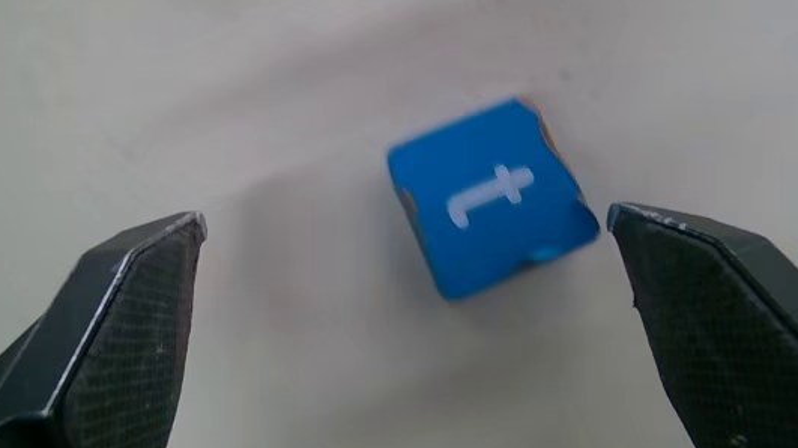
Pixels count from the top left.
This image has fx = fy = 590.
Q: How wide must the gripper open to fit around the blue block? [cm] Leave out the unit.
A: 2.9
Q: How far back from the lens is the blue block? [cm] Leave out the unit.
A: 10.2
